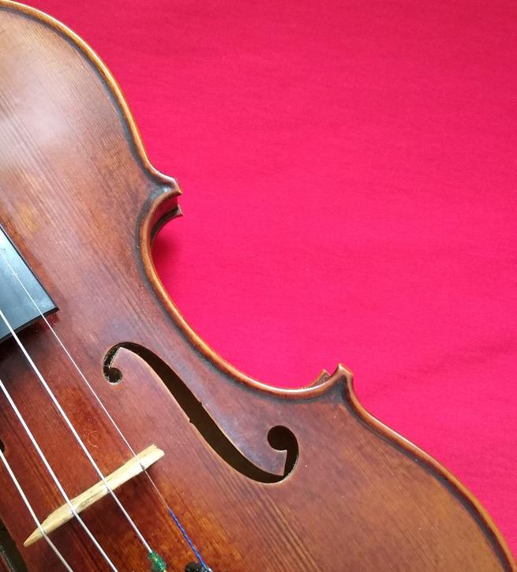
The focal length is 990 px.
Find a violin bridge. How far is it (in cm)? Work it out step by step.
Pixel: (98, 491)
Endpoints: (24, 543), (161, 450)
Apparent span = √((161 − 24)² + (543 − 450)²) = 166 px
Real span ≈ 4.3 cm
Depth = focal length × real span ÷ apparent span = 990 × 4.3 ÷ 166 = 25.6 cm
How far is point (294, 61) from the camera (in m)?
0.355
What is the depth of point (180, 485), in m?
0.264
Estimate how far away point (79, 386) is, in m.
0.271
